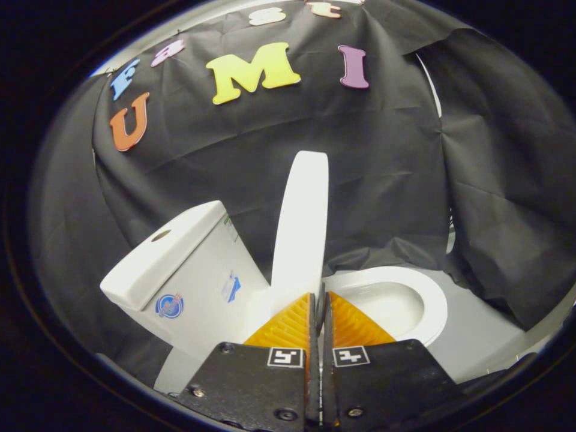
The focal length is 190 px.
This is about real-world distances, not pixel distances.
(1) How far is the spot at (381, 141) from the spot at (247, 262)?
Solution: 87.0 cm
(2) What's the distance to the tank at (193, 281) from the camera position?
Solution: 27.5 cm
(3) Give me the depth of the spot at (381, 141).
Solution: 82.3 cm
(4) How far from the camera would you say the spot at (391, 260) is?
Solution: 107.9 cm
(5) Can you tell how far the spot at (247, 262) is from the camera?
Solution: 51.7 cm
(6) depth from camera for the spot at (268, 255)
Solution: 114.8 cm
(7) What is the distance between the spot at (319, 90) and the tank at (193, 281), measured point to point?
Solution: 92.5 cm
